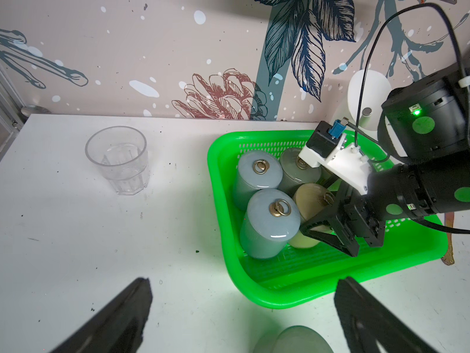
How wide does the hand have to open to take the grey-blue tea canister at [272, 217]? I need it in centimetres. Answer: 7.0 centimetres.
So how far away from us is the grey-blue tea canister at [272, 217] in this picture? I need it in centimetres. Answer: 26.0 centimetres.
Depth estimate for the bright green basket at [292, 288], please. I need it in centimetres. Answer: 23.5 centimetres.
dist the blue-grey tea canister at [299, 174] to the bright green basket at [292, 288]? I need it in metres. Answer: 0.164 metres.
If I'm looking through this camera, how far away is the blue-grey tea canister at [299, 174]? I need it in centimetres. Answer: 33.4 centimetres.
